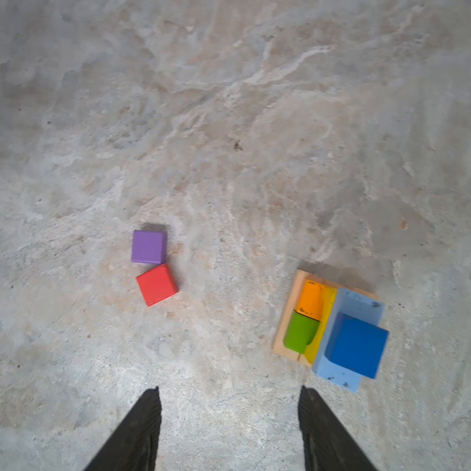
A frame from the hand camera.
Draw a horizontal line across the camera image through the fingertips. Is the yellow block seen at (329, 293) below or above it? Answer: Above
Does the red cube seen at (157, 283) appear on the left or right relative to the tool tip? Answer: Left
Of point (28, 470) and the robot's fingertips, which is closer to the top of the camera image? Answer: The robot's fingertips
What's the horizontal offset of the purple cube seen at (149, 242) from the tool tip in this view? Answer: Left 75 mm
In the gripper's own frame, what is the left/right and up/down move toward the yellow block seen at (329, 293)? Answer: Right 82 mm / down 33 mm
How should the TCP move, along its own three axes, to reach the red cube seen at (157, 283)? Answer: Left 66 mm / down 51 mm / forward 155 mm
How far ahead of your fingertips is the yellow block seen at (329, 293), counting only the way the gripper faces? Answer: Around 111 mm
